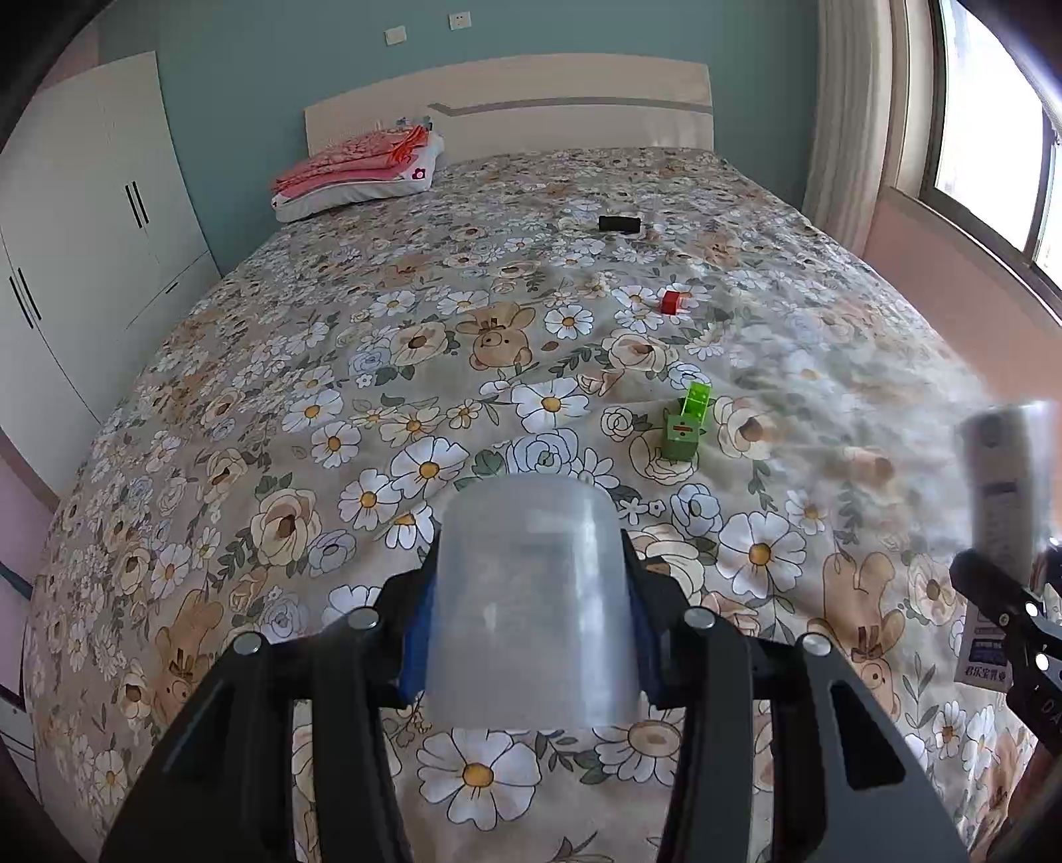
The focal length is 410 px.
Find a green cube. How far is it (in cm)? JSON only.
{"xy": [683, 429], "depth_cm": 34.5}
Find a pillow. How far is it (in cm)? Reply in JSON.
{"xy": [340, 190], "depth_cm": 112.1}
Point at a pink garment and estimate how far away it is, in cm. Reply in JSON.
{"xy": [385, 148], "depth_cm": 105.9}
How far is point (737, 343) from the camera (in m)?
0.47
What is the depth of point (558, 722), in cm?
6.8
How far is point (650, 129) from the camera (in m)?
1.28
